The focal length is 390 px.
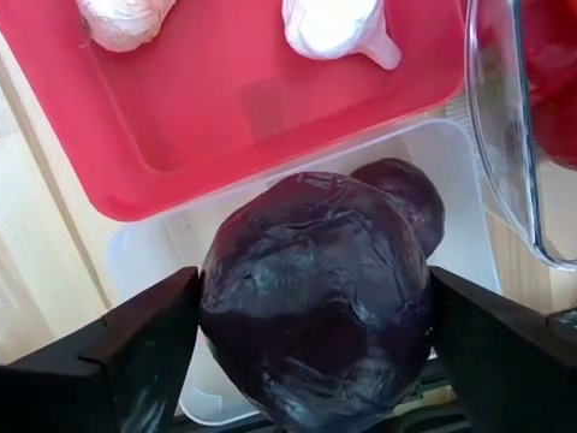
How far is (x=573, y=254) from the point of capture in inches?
10.95

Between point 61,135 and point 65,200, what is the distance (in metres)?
0.089

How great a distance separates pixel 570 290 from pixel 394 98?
19.6 cm

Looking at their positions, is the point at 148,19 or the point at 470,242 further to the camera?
the point at 470,242

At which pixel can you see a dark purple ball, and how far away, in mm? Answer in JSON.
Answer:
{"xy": [314, 289], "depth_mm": 86}

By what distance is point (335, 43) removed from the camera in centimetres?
18.1

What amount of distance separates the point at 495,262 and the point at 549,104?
0.113 meters

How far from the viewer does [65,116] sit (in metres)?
0.177

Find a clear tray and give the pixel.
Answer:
(168, 245)

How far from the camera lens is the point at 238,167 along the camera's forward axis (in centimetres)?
21.1

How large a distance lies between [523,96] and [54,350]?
6.16 inches

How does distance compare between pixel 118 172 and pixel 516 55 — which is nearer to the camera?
pixel 516 55

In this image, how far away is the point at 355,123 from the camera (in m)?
0.212

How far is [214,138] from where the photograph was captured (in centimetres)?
23.9

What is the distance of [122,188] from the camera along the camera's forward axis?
0.673ft

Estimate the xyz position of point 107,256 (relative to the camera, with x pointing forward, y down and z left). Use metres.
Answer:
(0.258, 0.027, 0.122)

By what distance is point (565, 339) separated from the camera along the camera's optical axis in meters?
0.067

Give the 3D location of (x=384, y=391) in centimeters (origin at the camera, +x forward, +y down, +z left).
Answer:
(8.7, 3.9, -2.1)

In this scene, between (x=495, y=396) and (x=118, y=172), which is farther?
(x=118, y=172)
